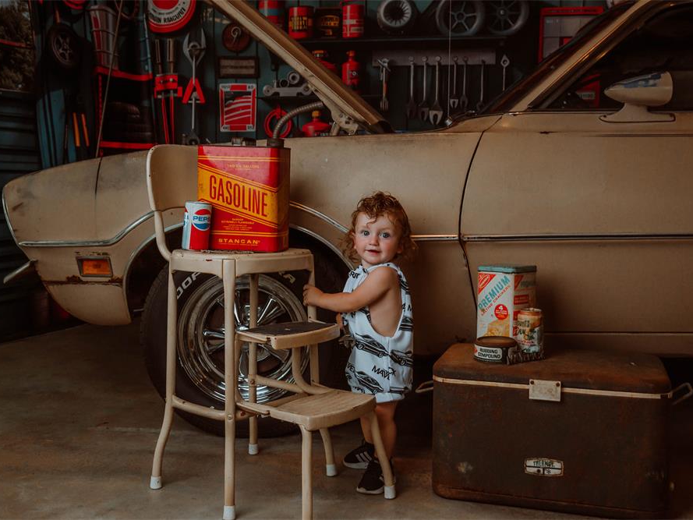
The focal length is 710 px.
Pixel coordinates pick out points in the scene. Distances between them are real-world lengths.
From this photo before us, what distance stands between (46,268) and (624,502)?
86.1 inches

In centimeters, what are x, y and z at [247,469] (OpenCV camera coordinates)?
(-32, 68, 231)

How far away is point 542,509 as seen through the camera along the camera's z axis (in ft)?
6.60

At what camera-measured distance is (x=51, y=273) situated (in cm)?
276

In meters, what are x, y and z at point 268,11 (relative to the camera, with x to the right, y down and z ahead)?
(-0.58, -1.84, 5.26)

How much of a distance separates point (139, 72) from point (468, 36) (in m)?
2.47

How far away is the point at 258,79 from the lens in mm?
5529

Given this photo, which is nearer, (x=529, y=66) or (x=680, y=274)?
(x=680, y=274)

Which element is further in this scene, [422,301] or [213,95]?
[213,95]

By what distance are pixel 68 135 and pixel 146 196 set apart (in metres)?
2.47

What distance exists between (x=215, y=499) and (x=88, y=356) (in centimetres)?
213

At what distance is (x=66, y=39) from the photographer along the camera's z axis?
4778 mm

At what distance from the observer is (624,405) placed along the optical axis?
1904mm

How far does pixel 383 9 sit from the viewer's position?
511 centimetres

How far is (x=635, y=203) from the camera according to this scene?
2307 millimetres

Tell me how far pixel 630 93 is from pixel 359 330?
1.18m

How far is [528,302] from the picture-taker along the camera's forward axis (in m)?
2.22

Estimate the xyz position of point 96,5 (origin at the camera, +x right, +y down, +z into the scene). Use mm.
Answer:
(-1738, -1766, 4968)

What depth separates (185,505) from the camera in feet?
6.71

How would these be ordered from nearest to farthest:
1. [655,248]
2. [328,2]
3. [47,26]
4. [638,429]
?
[638,429]
[655,248]
[47,26]
[328,2]

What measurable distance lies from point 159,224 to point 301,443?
96cm

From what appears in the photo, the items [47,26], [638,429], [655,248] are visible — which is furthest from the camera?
[47,26]

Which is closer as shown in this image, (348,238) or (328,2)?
(348,238)
